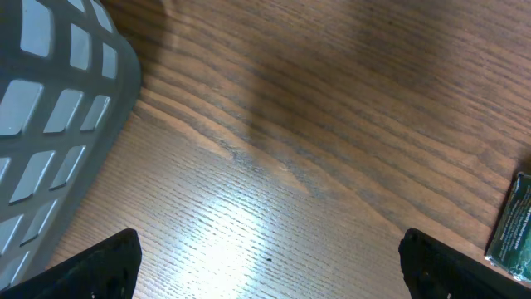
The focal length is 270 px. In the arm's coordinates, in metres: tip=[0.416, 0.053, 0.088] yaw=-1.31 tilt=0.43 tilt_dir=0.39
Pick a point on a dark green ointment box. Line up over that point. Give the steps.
Dark green ointment box: pixel (509, 248)
Where the gripper would land: (275, 192)
Error right in the picture ≈ 0.152 m
Error up in the picture ≈ -0.030 m
Picture right, in the arm's axes = (cos(yaw), sin(yaw)) = (cos(-1.31), sin(-1.31)) = (0.258, -0.966)
Picture up, in the arm's axes = (-sin(yaw), cos(yaw)) = (0.966, 0.258)
Move = error right × picture right + error up × picture up = 0.152 × (0.258, -0.966) + (-0.030) × (0.966, 0.258) = (0.010, -0.155) m
Goal = tip + move = (0.416, 0.053) + (0.010, -0.155) = (0.426, -0.102) m
Distance to move = √(0.010² + (-0.155)²) = 0.155 m
Lined up before moving (within 0.02 m)? 0.155 ≥ 0.02, so no
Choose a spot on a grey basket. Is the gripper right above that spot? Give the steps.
Grey basket: pixel (70, 67)
Where the gripper would land: (275, 192)
Error right in the picture ≈ -0.089 m
Error up in the picture ≈ 0.069 m
Picture right, in the arm's axes = (cos(yaw), sin(yaw)) = (cos(-1.31), sin(-1.31)) = (0.258, -0.966)
Picture up, in the arm's axes = (-sin(yaw), cos(yaw)) = (0.966, 0.258)
Move = error right × picture right + error up × picture up = -0.089 × (0.258, -0.966) + 0.069 × (0.966, 0.258) = (0.044, 0.104) m
Goal = tip + move = (0.416, 0.053) + (0.044, 0.104) = (0.460, 0.157) m
Distance to move = √(0.044² + 0.104²) = 0.113 m
Lined up (within 0.02 m)? 0.113 ≥ 0.02, so no
